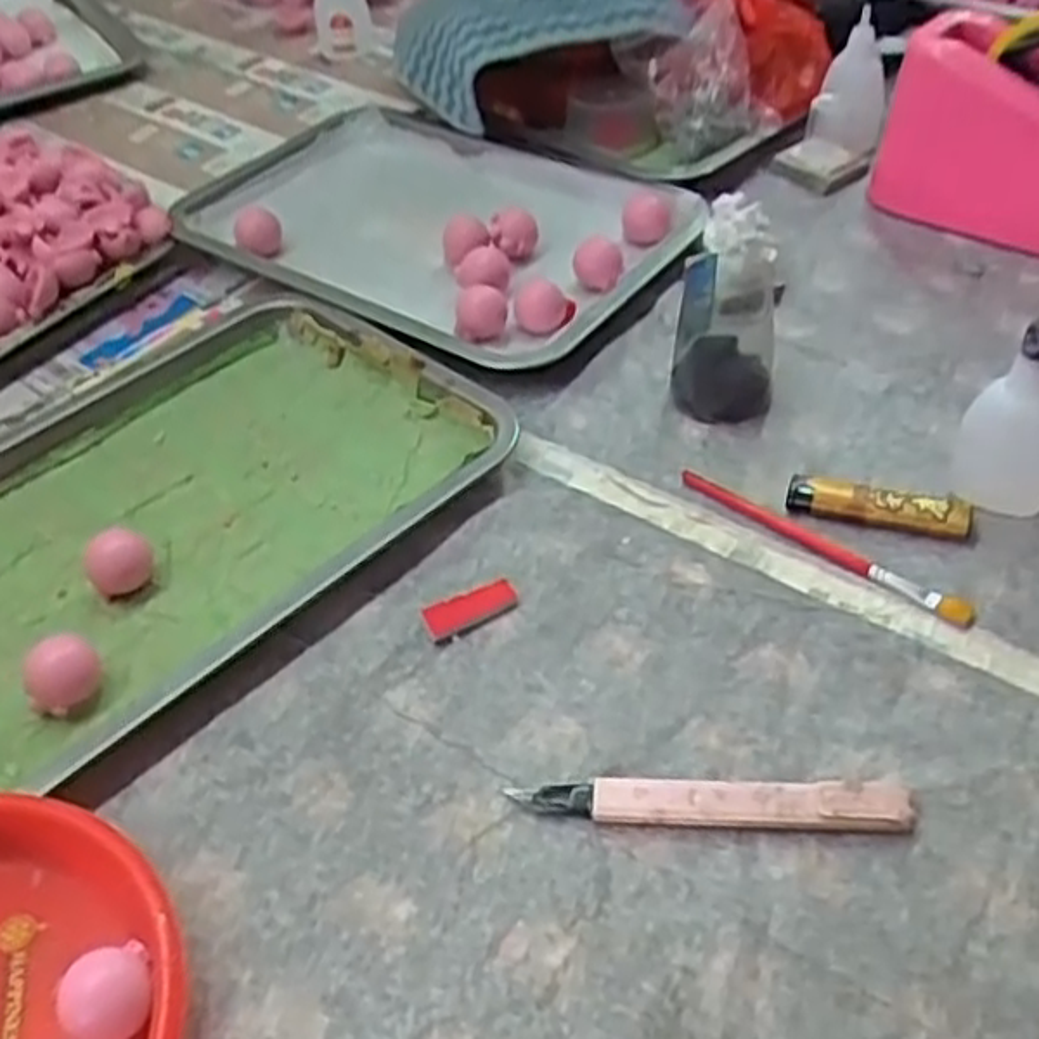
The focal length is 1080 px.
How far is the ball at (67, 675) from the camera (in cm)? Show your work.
Edge pixels: (62, 633), (62, 717)
Physical span across the line of sight ≈ 3.5 cm
Span in the image = 717 - 633 = 84 px
Distance from the camera = focal length * physical span / span in the image = 1080 * 3.5 / 84 = 45.0 cm
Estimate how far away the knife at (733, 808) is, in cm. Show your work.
Edge pixels: (507, 798), (913, 803)
Physical span across the line of sight ≈ 14.7 cm
Span in the image = sqrt((913 - 507)^2 + (803 - 798)^2) = 406 px
Distance from the camera = focal length * physical span / span in the image = 1080 * 14.7 / 406 = 39.1 cm
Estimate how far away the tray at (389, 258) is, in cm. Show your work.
Edge pixels: (172, 208), (704, 225)
Physical span across the line of sight ≈ 33.5 cm
Span in the image = sqrt((704 - 172)^2 + (225 - 208)^2) = 532 px
Distance from the camera = focal length * physical span / span in the image = 1080 * 33.5 / 532 = 68.0 cm
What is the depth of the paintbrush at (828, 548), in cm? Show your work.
Edge pixels: (681, 474), (974, 621)
Physical span across the line of sight ≈ 14.5 cm
Span in the image = sqrt((974 - 681)^2 + (621 - 474)^2) = 328 px
Distance from the camera = focal length * physical span / span in the image = 1080 * 14.5 / 328 = 47.7 cm
